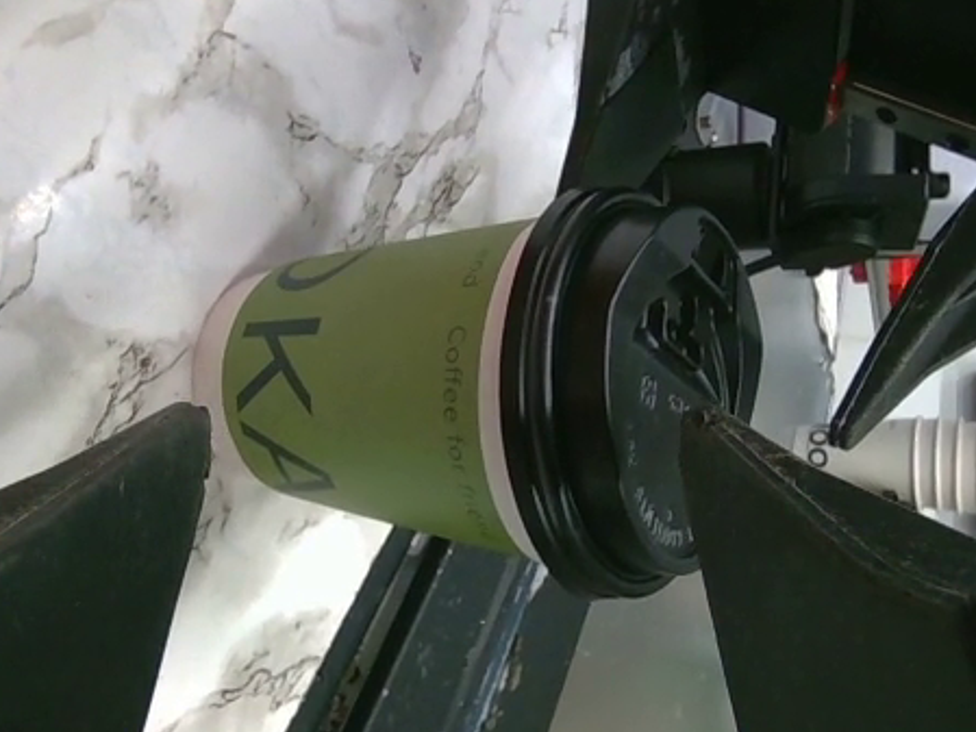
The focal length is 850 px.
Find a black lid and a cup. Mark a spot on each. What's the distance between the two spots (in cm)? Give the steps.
Black lid: pixel (633, 331), depth ≈ 16.1 cm
Cup: pixel (488, 385), depth ≈ 15.9 cm
Offset across the image ≈ 2.9 cm
Depth offset = 16.1 - 15.9 = 0.2 cm
Total distance = √(offset across the image² + depth offset²) = √(2.9² + 0.2²) = 2.9 cm
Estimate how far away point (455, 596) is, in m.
0.330
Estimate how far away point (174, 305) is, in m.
0.217
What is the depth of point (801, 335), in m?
0.888
